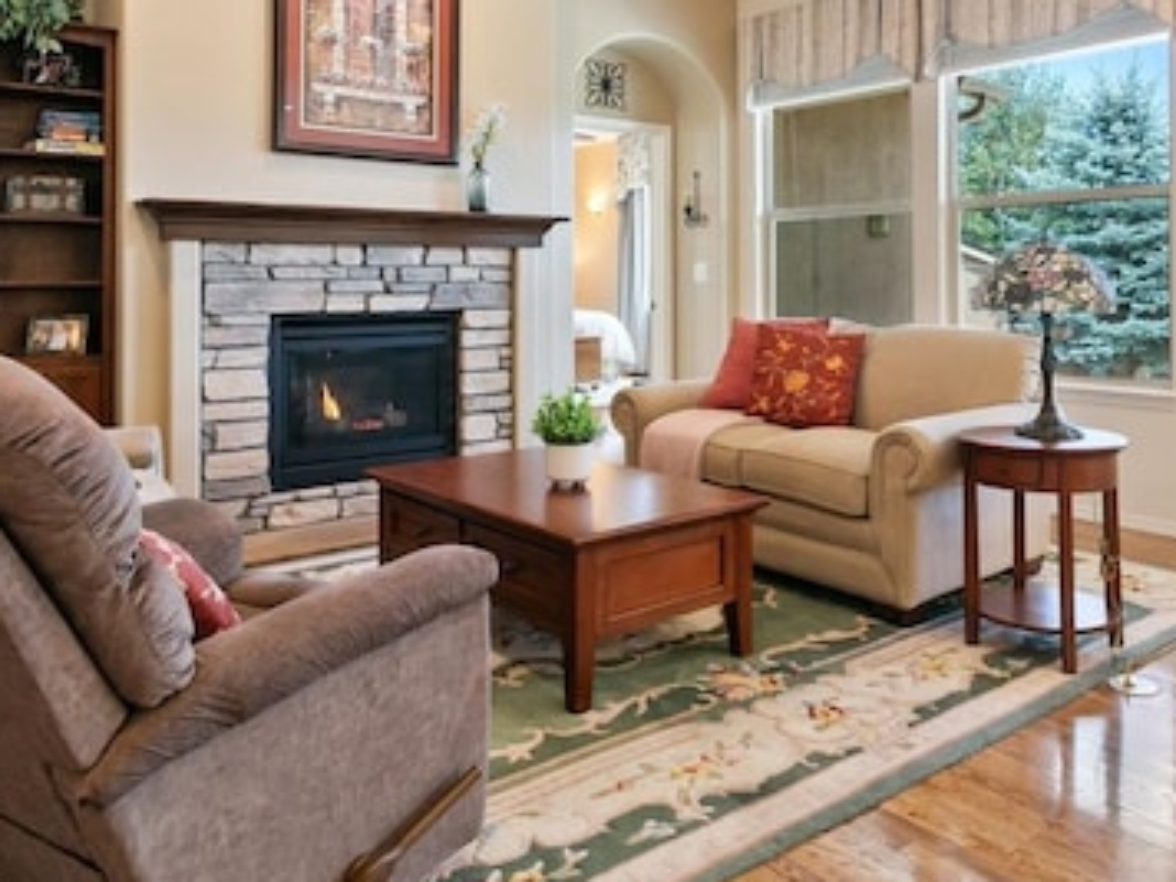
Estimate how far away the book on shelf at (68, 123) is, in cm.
410.5
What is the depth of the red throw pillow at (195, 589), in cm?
153.4
